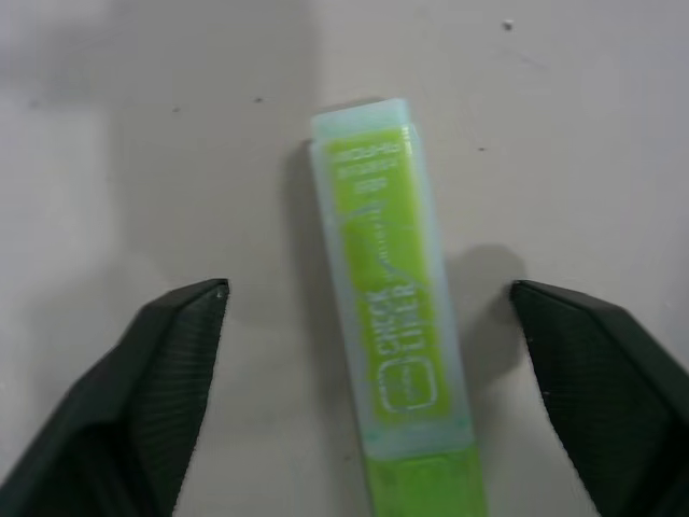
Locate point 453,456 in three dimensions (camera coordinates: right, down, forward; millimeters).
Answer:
(23, 41, 90)

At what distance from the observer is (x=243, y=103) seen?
11.0cm

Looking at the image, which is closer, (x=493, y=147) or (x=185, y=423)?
(x=185, y=423)

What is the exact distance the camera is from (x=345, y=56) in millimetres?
108

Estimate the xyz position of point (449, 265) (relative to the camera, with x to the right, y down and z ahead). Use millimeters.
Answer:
(26, 1, 106)

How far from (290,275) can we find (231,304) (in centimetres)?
1.7

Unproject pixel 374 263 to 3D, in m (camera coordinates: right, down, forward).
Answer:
(0.006, 0.000, 0.089)

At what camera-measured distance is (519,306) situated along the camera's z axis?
96 millimetres

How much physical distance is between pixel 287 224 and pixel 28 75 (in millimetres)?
82

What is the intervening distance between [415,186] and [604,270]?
5.6 centimetres

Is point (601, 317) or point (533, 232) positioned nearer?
point (601, 317)

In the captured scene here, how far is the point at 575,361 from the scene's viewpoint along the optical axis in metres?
0.076

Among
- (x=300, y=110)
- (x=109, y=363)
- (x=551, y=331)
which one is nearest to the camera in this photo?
(x=109, y=363)

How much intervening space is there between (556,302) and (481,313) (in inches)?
0.96

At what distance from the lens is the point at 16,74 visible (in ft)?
0.370

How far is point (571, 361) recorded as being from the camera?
0.254 ft

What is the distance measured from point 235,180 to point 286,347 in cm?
4.5

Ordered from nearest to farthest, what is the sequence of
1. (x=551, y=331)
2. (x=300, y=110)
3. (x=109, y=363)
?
1. (x=109, y=363)
2. (x=551, y=331)
3. (x=300, y=110)

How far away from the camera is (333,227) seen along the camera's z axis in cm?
9.1

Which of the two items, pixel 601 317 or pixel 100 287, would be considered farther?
pixel 100 287

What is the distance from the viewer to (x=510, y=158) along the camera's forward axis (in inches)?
4.17

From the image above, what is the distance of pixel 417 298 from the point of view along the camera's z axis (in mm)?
89

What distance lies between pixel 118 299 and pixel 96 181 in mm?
33
